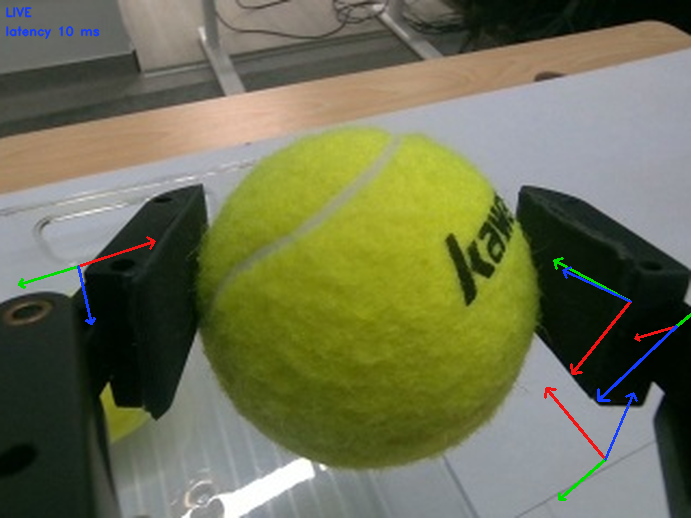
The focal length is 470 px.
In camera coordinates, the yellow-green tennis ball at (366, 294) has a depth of eight centimetres.
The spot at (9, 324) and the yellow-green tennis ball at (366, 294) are five centimetres apart.
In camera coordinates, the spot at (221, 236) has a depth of nine centimetres.
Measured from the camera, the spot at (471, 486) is twenty-two centimetres away.
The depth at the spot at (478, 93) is forty-nine centimetres.
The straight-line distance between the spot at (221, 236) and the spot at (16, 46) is one hundred ninety-one centimetres.
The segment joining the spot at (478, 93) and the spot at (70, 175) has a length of thirty-nine centimetres.
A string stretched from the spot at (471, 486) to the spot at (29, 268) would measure twenty-four centimetres.
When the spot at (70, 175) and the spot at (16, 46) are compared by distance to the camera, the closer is the spot at (70, 175).
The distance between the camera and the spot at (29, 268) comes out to twenty-three centimetres.
